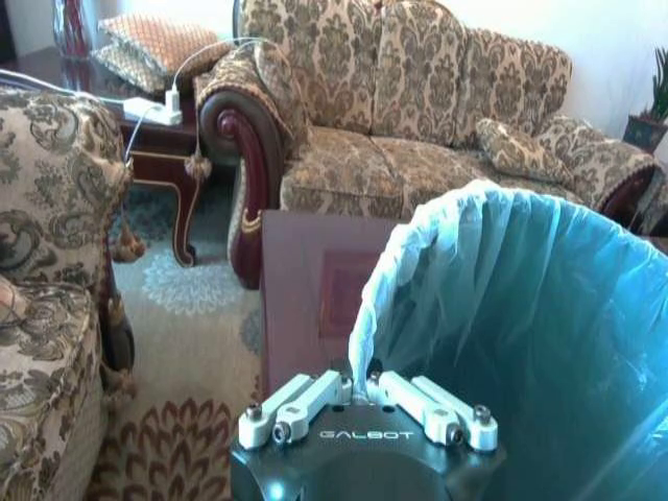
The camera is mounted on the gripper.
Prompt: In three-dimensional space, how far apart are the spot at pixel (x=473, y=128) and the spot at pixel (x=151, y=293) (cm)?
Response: about 185.8 cm

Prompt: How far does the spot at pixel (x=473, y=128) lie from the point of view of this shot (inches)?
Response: about 80.9 in

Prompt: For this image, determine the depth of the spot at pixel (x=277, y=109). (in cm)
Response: about 138.0 cm

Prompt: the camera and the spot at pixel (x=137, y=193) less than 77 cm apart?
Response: no

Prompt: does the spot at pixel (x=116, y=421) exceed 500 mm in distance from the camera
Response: yes

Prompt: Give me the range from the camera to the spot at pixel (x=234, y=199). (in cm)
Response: about 145.8 cm

